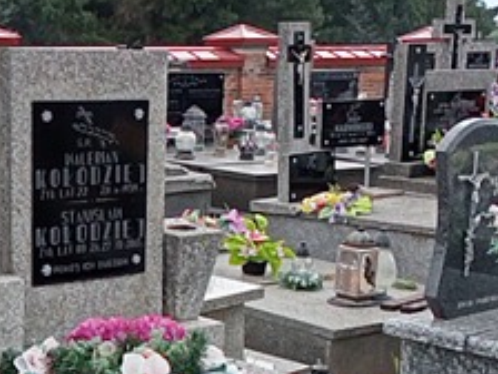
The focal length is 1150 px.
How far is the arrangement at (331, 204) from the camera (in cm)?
575.6
